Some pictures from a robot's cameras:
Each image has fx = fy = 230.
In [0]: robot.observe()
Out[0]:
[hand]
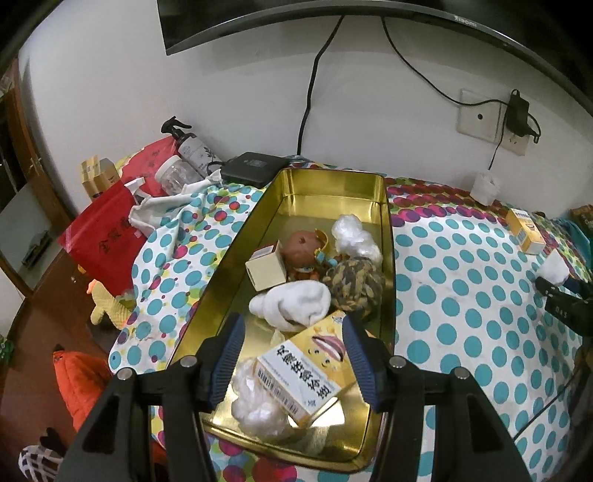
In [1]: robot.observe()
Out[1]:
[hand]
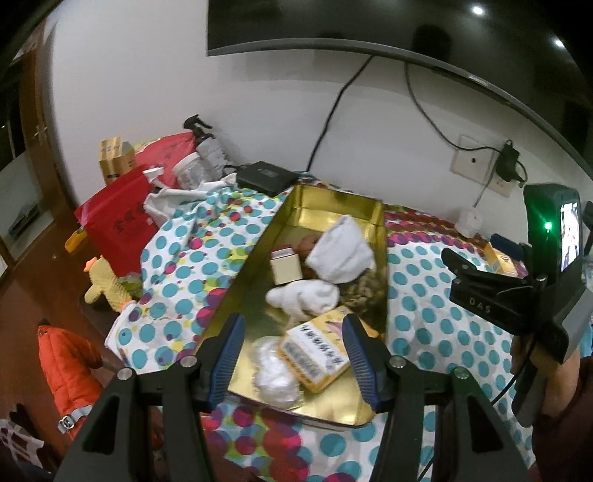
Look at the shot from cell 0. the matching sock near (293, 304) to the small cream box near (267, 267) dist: 4.1 cm
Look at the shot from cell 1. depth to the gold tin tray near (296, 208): 40.6 cm
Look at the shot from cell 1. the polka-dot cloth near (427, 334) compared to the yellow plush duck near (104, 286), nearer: the polka-dot cloth
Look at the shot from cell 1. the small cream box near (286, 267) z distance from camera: 24.0 cm
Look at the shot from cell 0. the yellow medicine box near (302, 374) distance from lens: 12.5 cm
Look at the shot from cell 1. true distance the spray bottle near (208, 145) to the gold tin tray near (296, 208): 27.6 cm
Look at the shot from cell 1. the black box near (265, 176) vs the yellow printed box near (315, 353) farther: the black box
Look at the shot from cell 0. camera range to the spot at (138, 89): 38.9 cm
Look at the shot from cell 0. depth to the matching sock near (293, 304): 17.5 cm
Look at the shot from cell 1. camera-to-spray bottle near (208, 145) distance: 46.4 cm
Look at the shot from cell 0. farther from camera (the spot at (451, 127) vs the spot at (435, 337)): the spot at (451, 127)
